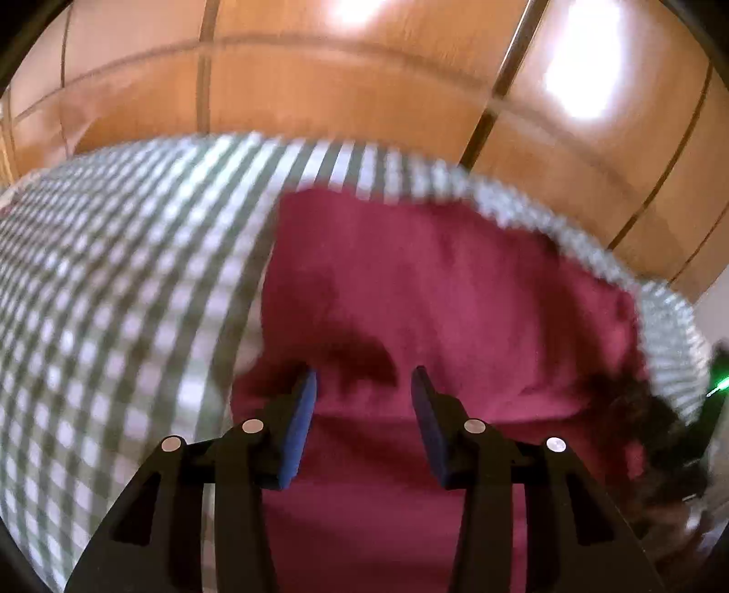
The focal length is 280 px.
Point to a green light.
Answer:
(723, 384)

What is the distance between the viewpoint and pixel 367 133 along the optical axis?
333 millimetres

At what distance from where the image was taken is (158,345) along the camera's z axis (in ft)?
0.46

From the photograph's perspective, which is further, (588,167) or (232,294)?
(588,167)

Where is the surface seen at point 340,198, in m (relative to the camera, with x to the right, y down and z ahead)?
(-0.017, -0.072, 0.187)

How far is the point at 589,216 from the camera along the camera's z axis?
1.265 ft

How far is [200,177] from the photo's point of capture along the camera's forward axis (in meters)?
0.24

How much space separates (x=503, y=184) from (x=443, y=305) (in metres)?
0.32

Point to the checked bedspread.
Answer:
[114,274]

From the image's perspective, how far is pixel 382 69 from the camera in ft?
0.85

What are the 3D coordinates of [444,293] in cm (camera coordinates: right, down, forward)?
(4.6, -0.5, 16.1)

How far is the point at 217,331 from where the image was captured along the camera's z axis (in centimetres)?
15.7

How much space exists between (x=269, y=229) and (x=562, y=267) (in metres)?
0.26

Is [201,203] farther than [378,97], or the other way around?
[378,97]

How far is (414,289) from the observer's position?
0.16 metres

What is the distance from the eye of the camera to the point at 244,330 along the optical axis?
16.4cm

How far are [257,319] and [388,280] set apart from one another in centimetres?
8.6

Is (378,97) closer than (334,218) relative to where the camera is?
No

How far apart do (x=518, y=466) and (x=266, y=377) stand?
0.11 meters
